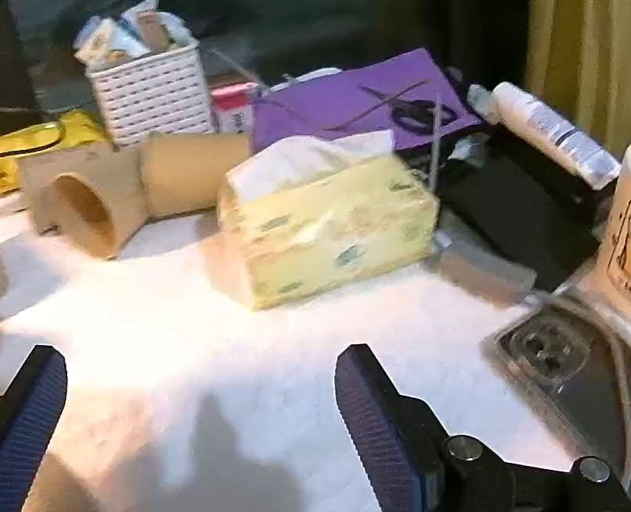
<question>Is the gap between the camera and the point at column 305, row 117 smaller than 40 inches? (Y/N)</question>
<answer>Y</answer>
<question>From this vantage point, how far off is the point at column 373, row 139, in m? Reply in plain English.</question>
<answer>From the lens, the point at column 373, row 139 is about 0.304 meters away.</answer>
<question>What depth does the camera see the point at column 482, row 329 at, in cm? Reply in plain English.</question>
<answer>The point at column 482, row 329 sits 26.2 centimeters from the camera.</answer>
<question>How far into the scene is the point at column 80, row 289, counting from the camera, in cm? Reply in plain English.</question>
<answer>Seen from the camera, the point at column 80, row 289 lies at a depth of 31.1 centimeters.</answer>
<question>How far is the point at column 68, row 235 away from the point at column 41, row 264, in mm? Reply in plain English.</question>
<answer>Measured in 3D, the distance from the point at column 68, row 235 to the point at column 41, row 264 is 33 millimeters.</answer>
